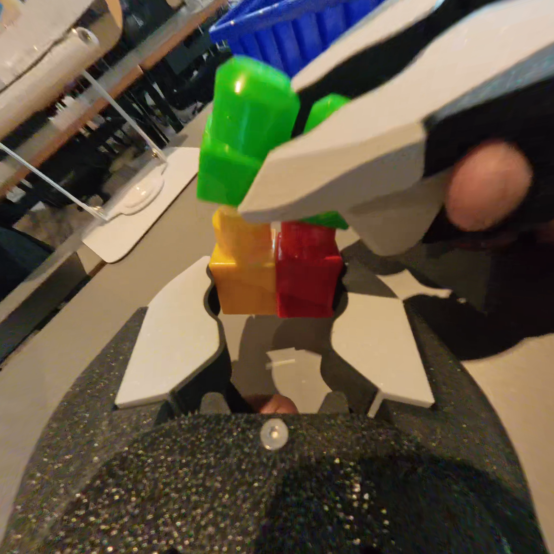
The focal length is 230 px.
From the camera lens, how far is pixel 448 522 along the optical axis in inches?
1.51

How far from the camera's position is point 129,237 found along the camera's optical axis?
32.5cm

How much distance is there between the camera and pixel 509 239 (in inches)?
4.39

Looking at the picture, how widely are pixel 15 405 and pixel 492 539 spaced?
39.1 cm

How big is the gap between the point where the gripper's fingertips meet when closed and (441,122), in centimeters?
10.3

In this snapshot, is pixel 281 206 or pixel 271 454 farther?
pixel 281 206

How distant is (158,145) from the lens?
1662mm

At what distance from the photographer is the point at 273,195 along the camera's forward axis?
7.1cm

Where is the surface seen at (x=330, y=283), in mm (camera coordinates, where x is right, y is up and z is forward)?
(26, -3, 114)

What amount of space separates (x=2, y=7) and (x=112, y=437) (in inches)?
18.17

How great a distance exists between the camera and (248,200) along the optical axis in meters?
0.077

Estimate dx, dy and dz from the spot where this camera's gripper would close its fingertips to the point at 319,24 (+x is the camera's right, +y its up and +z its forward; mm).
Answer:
(42, 236, 85)

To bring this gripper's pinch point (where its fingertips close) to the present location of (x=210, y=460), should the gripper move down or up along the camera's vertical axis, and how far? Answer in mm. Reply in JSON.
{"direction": "down", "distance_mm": 47}

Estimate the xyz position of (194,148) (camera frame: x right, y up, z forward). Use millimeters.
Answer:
(-139, 215, 389)

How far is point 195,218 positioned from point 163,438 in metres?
0.276

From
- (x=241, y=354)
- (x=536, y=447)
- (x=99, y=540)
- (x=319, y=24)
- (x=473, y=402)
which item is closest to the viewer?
(x=99, y=540)

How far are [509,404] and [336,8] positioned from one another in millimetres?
323

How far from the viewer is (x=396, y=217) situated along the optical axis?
3.17 inches

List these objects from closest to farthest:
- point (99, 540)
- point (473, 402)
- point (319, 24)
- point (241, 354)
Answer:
point (99, 540) < point (473, 402) < point (241, 354) < point (319, 24)

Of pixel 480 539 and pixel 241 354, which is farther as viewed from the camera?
pixel 241 354

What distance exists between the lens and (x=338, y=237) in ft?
0.636

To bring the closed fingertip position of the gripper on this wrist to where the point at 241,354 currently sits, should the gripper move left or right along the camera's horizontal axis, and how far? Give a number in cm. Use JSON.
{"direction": "left", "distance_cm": 2.7}

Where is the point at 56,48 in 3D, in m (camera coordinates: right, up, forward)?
(-0.258, 0.267, 0.272)

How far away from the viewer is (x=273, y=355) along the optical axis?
166mm

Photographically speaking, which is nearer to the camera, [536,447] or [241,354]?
[536,447]

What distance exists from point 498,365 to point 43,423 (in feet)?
1.185

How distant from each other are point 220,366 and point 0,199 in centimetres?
169.2
